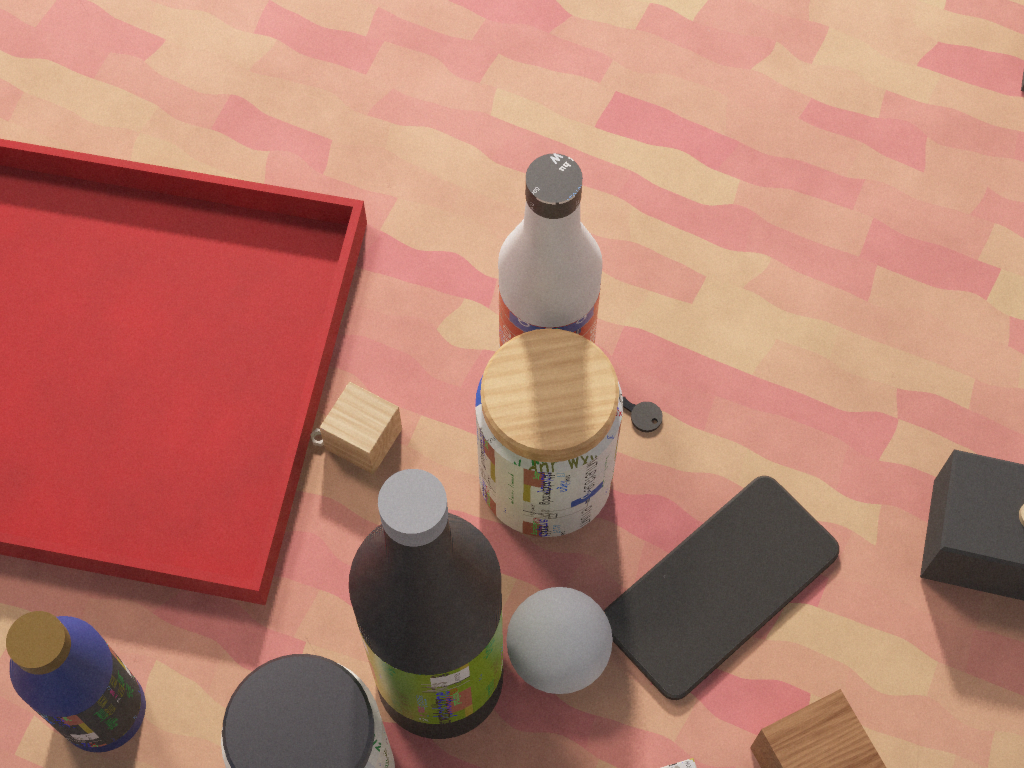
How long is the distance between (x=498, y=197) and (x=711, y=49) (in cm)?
19.4

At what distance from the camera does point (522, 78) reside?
1172mm

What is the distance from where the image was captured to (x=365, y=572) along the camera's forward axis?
80.4cm

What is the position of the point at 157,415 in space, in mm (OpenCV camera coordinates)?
(-226, 20, 1063)

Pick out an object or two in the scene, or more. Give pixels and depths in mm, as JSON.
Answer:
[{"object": "phone", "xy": [720, 586], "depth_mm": 1010}, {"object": "block", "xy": [361, 427], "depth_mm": 1024}]

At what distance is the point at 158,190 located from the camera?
1.128 m

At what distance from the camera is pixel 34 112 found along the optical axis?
3.808 ft

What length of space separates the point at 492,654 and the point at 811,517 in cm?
25.3

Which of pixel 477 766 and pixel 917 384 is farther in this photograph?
pixel 917 384

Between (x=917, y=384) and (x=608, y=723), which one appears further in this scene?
(x=917, y=384)

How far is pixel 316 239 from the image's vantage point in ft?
3.660

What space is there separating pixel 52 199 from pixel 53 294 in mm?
73

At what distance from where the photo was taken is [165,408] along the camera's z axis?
106.5 cm

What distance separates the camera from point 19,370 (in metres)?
1.076

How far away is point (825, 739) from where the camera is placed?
93.1 cm

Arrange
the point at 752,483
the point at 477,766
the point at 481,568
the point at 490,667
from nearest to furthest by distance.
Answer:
the point at 481,568 < the point at 490,667 < the point at 477,766 < the point at 752,483

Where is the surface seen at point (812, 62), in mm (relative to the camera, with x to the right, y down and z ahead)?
(213, -227, 1178)

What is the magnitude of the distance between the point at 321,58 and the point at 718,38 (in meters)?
0.283
